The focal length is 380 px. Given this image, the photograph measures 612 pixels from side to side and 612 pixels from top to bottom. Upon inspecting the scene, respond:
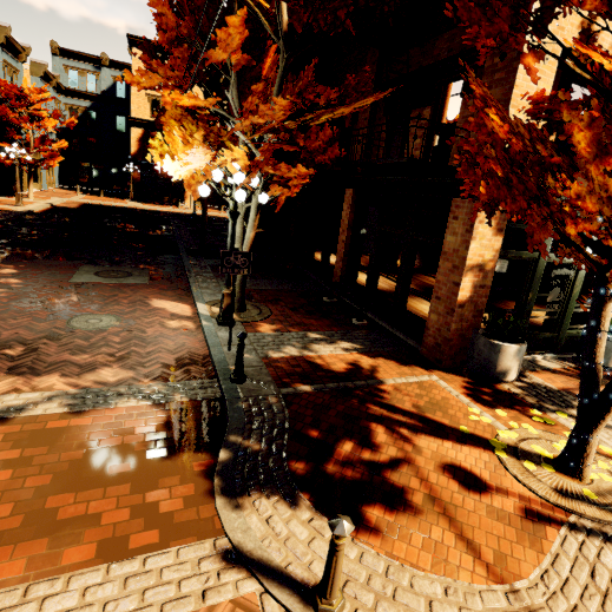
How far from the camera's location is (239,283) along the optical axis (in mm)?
9622

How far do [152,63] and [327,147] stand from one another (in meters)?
4.42

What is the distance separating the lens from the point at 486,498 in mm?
4572

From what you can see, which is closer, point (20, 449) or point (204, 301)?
point (20, 449)

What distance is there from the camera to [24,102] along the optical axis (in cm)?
2648

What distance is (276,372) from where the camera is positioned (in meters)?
7.01

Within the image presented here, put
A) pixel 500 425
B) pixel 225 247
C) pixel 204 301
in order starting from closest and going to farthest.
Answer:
pixel 500 425, pixel 204 301, pixel 225 247

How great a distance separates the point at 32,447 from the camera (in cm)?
472

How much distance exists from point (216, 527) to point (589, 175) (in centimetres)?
541

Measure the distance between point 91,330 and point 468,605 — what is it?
7.85 m

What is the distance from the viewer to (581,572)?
3.75 m

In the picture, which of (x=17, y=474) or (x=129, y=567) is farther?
(x=17, y=474)

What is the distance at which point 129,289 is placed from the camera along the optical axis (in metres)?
11.1

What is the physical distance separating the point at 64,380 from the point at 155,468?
2.71m

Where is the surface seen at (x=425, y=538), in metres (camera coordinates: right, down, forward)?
(1.27, 2.45, 4.04)

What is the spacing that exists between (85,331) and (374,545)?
691 centimetres

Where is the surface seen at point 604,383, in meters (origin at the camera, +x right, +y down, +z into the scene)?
(6.69, 1.73, 8.23)

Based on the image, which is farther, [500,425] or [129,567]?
[500,425]

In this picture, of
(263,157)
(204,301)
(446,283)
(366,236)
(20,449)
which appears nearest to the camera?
(20,449)

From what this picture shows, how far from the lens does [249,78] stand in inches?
541

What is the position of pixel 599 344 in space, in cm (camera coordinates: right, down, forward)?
(377, 49, 470)

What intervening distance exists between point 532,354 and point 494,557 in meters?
6.55

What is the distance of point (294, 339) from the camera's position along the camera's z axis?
28.1ft
